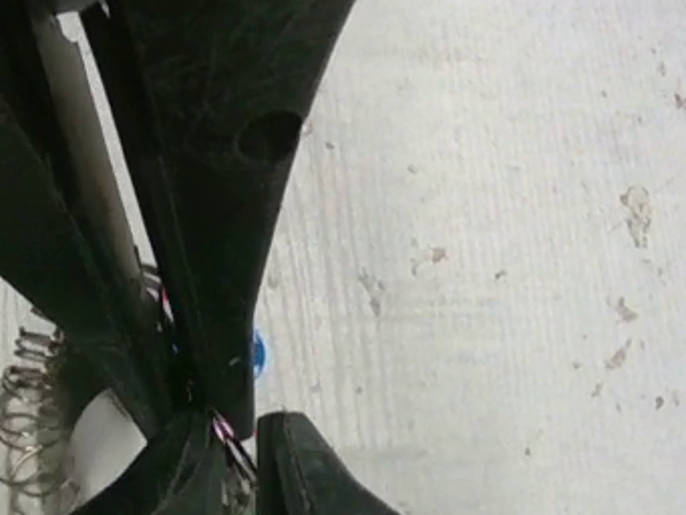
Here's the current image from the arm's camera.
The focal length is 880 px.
Q1. Is it pixel (246, 413) or pixel (586, 212) that's farther from the camera?
(A) pixel (246, 413)
(B) pixel (586, 212)
A1. (B)

Q2. Seen from the camera, which is farther off, pixel (540, 5) or pixel (296, 3)?
(A) pixel (540, 5)
(B) pixel (296, 3)
A2. (A)

Q3. Looking at this photo, is pixel (678, 121) or pixel (280, 97) farther from where the picture was taken?
(A) pixel (280, 97)
(B) pixel (678, 121)
A3. (B)

Q4. How far is pixel (248, 316) from where the picture was taken?
(A) 225 millimeters
(B) 394 millimeters
(C) 129 millimeters
A4. (C)

Q5. Judging from the image, how far is pixel (248, 316) from pixel (280, 97)?
(A) 8 millimeters
(B) 14 millimeters
(C) 25 millimeters
(D) 44 millimeters
A5. (D)

